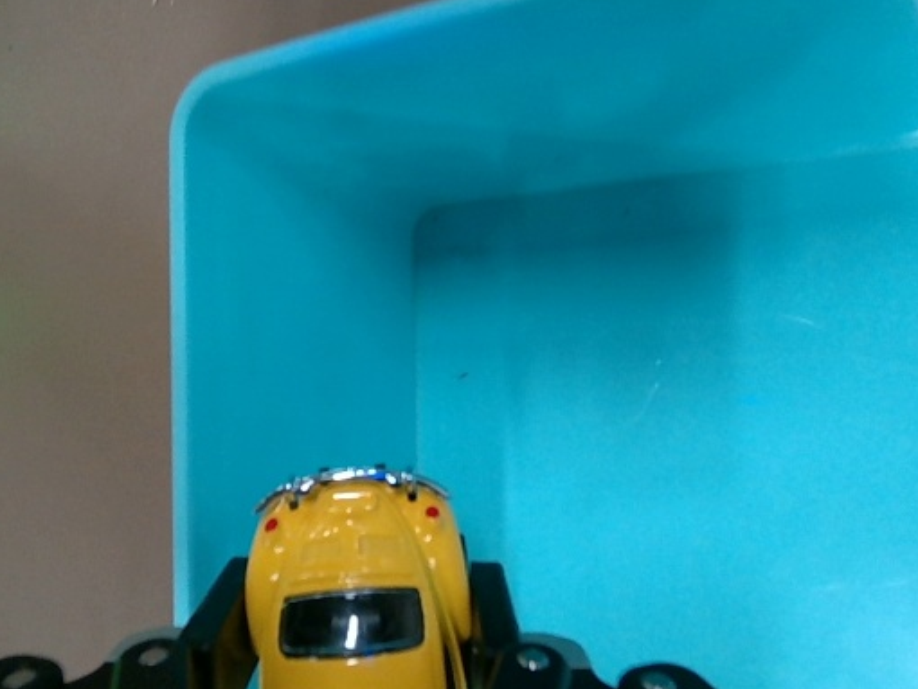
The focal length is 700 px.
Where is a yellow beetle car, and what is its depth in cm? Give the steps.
Pixel: (357, 569)
Edge pixels: (249, 621), (470, 621)
Apparent span = 470 − 249 = 221 px
Actual span ≈ 4.3 cm
Depth = focal length × actual span / apparent span = 700 × 4.3 / 221 = 13.6 cm
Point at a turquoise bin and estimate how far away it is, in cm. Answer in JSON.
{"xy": [609, 240], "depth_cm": 21.3}
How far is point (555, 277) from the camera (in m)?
0.220
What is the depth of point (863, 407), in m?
0.181
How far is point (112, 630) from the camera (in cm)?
30.5
